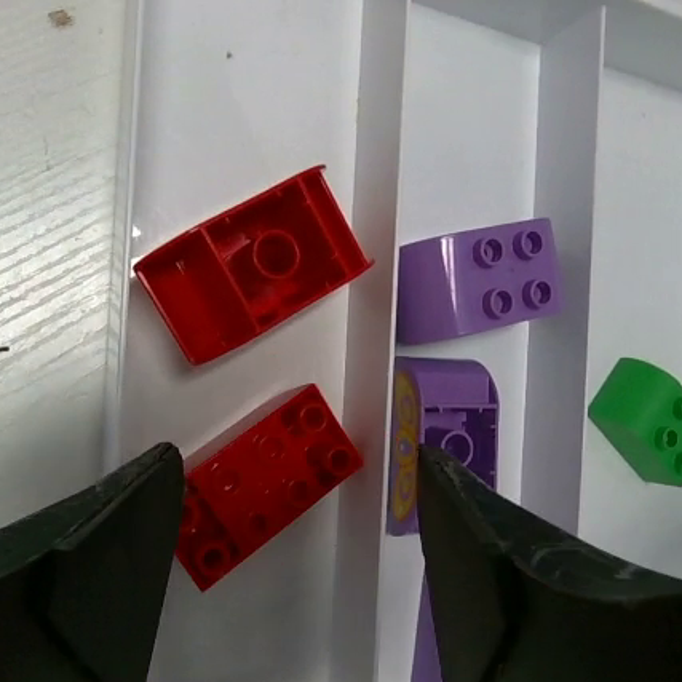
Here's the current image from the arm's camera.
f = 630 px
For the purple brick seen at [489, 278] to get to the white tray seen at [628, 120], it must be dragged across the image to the right.
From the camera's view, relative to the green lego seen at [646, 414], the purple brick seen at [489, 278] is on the left.
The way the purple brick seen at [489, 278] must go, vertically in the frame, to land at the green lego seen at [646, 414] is down.
